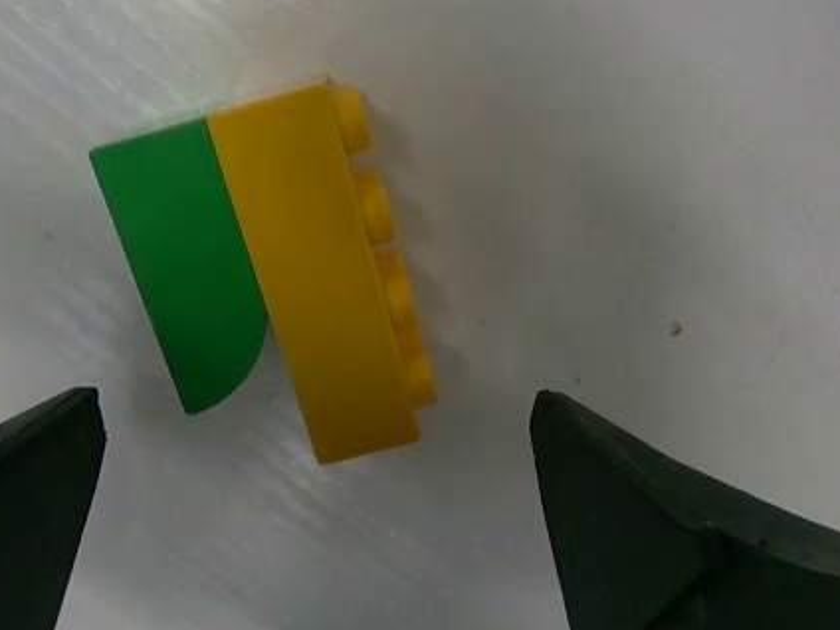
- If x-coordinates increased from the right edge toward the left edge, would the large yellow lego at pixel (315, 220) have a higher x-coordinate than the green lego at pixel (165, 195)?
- No.
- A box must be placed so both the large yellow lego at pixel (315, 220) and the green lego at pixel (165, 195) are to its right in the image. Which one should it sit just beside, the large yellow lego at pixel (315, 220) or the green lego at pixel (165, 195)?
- The green lego.
